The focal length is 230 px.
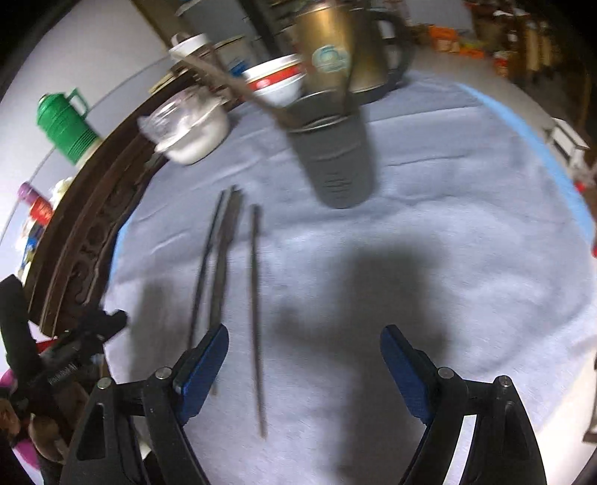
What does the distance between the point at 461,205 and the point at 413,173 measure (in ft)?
0.218

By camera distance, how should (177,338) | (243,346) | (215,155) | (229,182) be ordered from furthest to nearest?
(215,155)
(229,182)
(177,338)
(243,346)

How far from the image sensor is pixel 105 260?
0.414 metres

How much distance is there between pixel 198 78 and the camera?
617mm

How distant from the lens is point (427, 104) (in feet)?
0.889

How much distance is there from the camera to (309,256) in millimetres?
217

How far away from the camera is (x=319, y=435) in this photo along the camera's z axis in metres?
0.141

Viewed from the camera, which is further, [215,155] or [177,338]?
[215,155]

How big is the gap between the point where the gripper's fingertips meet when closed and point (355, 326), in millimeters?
61

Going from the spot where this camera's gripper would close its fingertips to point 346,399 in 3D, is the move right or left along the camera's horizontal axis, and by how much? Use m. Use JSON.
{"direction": "right", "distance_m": 0.032}

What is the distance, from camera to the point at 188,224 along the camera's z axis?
0.322 m

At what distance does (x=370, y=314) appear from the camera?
0.565 feet

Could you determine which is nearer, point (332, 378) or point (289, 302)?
point (332, 378)

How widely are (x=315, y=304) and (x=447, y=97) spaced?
41.9 cm

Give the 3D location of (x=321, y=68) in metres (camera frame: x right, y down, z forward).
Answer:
(0.032, -0.319, 0.274)

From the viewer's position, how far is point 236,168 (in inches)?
13.64

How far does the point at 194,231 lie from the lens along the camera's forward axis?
1.008 feet

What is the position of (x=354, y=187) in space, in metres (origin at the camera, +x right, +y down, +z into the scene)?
(0.050, -0.072, 0.205)

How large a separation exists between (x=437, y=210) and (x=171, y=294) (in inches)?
12.73

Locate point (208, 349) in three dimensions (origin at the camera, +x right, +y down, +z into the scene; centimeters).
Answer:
(-4.0, 3.7, 8.8)

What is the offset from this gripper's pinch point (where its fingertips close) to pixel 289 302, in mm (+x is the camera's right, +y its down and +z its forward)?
(-12, -2, 73)

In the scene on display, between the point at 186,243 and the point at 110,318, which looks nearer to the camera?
the point at 110,318

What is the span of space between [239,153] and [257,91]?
5.98 inches

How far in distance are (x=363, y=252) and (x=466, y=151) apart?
19.7cm

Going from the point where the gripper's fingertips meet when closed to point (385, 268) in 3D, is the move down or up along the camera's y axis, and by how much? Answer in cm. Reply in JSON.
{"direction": "up", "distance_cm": 3.2}

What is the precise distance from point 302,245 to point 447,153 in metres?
0.210

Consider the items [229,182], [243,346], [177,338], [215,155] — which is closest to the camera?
[243,346]
